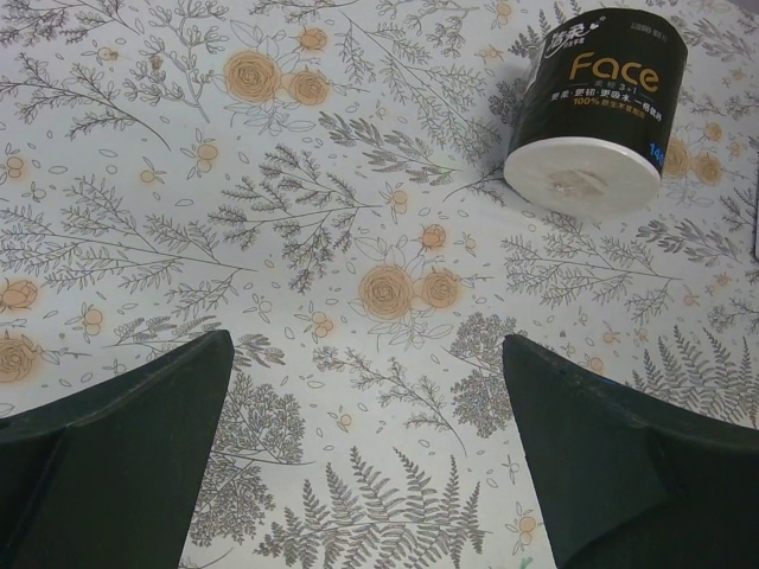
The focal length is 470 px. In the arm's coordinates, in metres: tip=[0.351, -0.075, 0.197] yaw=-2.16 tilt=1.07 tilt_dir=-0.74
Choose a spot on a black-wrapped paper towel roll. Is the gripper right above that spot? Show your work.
Black-wrapped paper towel roll: at (594, 125)
Going straight down, the gripper lands at: (302, 358)
Gap right in the image ≈ 0.159 m
Gap up in the image ≈ 0.139 m
Image right, in the arm's axes = (cos(yaw), sin(yaw)) = (cos(-2.16), sin(-2.16)) = (-0.556, -0.831)
Image up, in the arm's axes = (-sin(yaw), cos(yaw)) = (0.831, -0.556)
Move = gap right × image right + gap up × image up = 0.159 × (-0.556, -0.831) + 0.139 × (0.831, -0.556) = (0.027, -0.209) m
New position = tip + move = (0.351, -0.075) + (0.027, -0.209) = (0.378, -0.284) m
Length of the move = √(0.027² + (-0.209)²) = 0.211 m
Lined up (within 0.02 m)? 0.211 ≥ 0.02, so no
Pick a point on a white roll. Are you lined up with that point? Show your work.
White roll: at (578, 177)
Going straight down, the gripper lands at: (302, 358)
Gap right in the image ≈ 0.171 m
Gap up in the image ≈ 0.120 m
Image right, in the arm's axes = (cos(yaw), sin(yaw)) = (cos(-2.16), sin(-2.16)) = (-0.556, -0.831)
Image up, in the arm's axes = (-sin(yaw), cos(yaw)) = (0.831, -0.556)
Move = gap right × image right + gap up × image up = 0.171 × (-0.556, -0.831) + 0.120 × (0.831, -0.556) = (0.005, -0.209) m
New position = tip + move = (0.351, -0.075) + (0.005, -0.209) = (0.356, -0.284) m
Length of the move = √(0.005² + (-0.209)²) = 0.209 m
Lined up (within 0.02 m)? 0.209 ≥ 0.02, so no
